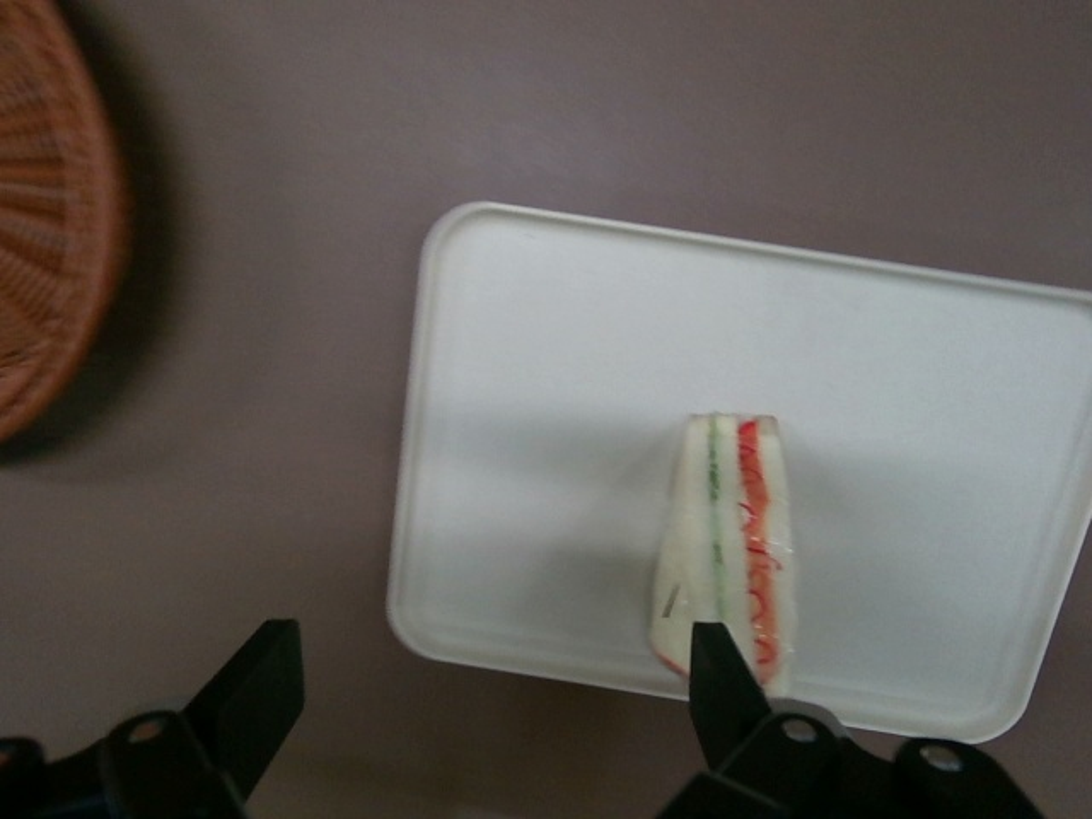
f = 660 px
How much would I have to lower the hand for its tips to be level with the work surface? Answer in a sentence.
The drop is 21.6 centimeters.

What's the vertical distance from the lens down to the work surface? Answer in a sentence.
It's 36.4 centimeters up.

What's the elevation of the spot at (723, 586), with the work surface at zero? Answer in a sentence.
Its height is 7.4 centimeters.

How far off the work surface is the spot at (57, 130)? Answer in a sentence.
It's 1.7 centimeters up.

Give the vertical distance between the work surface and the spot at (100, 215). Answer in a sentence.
It's 5.9 centimeters up.

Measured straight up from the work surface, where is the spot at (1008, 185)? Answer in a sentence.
Its height is 0.0 centimeters.

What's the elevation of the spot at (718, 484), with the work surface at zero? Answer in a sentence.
It's 3.4 centimeters up.

